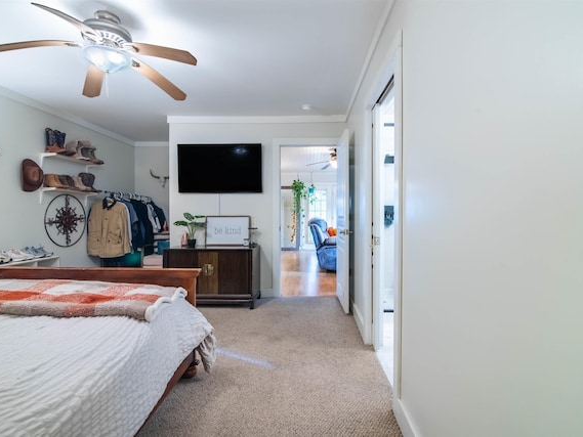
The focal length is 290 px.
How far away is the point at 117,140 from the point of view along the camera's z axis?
479 cm

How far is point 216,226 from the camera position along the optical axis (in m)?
3.91

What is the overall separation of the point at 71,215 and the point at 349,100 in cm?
386

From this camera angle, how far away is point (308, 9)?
1774mm

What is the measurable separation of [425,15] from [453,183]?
0.75m

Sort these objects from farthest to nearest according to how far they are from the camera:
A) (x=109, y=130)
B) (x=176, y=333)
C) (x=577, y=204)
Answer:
(x=109, y=130)
(x=176, y=333)
(x=577, y=204)

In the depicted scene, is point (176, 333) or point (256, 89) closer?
point (176, 333)

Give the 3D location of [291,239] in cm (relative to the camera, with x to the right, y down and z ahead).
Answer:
(2, 68, 912)

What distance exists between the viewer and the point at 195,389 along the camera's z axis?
6.13 feet

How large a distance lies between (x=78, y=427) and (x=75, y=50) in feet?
8.76

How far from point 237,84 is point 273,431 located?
2.83m

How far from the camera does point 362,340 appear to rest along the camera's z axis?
2.50 m

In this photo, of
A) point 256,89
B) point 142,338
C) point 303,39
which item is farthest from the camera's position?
point 256,89

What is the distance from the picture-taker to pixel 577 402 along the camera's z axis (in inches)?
20.2

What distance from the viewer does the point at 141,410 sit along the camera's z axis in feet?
3.73

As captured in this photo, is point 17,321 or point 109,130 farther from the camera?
point 109,130

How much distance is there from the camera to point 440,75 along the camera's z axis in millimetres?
1045

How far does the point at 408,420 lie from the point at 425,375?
368mm

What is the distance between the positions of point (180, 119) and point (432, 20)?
351cm

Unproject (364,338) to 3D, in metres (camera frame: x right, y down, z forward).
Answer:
(0.63, 1.03, 2.43)

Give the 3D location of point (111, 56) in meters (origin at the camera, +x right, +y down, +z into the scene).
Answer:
(-1.13, -1.02, 1.87)

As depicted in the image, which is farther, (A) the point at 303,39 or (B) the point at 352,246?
(B) the point at 352,246

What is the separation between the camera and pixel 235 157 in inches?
151
